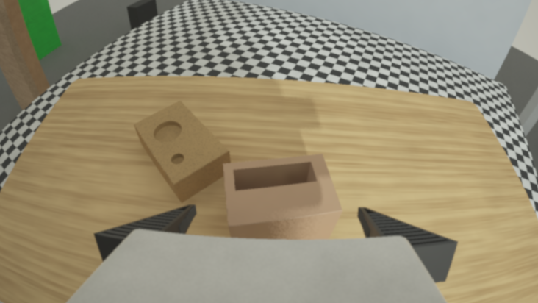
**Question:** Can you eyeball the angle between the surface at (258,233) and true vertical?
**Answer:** 0°

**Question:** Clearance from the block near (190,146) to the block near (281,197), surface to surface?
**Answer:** 0.021 m

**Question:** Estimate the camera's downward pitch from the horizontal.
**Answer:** 49°

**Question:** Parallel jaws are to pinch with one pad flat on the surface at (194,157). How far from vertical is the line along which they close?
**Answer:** 0°

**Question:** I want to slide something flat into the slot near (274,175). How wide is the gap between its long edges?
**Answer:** 0.018 m

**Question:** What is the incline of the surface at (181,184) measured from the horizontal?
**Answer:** 89°

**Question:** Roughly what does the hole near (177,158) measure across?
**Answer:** 0.012 m

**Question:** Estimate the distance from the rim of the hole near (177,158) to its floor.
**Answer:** 0.005 m

